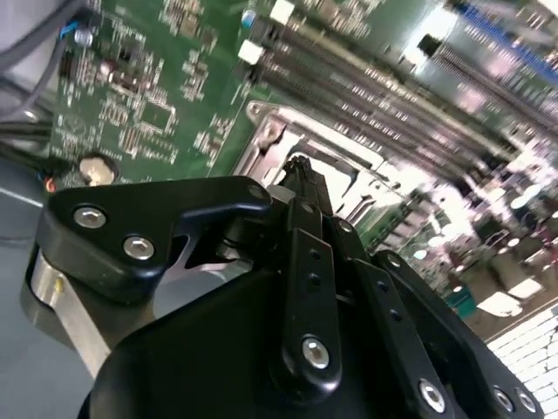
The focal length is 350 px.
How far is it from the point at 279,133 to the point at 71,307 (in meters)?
0.136

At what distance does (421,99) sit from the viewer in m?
0.174

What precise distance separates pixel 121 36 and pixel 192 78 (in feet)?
0.122

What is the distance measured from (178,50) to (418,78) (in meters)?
0.118

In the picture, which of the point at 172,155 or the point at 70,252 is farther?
the point at 172,155

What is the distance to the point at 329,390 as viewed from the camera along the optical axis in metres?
0.061

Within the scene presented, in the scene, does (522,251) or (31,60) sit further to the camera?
(522,251)

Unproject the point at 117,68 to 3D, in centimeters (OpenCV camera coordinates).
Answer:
(-7.7, -6.6, 16.4)

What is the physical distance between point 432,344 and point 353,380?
0.039 metres

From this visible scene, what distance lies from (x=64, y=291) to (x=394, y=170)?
175mm

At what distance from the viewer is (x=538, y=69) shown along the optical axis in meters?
0.163

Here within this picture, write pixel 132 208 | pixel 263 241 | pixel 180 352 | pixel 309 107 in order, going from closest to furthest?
pixel 180 352, pixel 132 208, pixel 263 241, pixel 309 107

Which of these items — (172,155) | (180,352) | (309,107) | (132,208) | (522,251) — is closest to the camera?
(180,352)

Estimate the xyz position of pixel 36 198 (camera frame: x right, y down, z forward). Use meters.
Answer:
(-0.156, -0.005, 0.221)

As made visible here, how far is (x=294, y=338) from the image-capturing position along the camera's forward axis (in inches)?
2.58

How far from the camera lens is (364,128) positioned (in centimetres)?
18.4

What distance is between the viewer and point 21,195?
217 millimetres

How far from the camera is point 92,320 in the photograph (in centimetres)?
6.7

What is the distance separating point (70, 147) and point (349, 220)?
0.571 feet

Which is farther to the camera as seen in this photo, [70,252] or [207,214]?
[207,214]

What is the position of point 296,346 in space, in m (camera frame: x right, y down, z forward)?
(0.004, 0.026, 0.064)

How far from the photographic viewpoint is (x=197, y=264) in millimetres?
105

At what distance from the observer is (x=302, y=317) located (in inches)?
2.80
